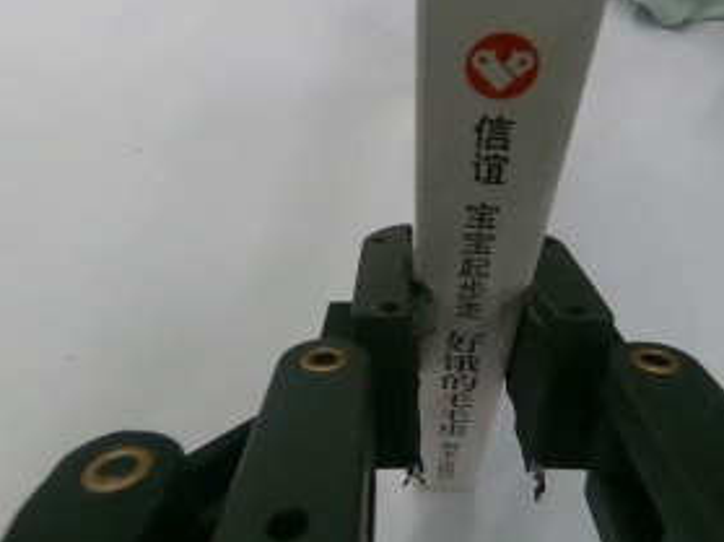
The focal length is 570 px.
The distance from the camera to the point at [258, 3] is 30.9 cm.
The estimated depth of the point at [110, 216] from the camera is 21.3 cm.
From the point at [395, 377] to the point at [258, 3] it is 28.3 cm.
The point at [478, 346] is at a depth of 9.4 cm.
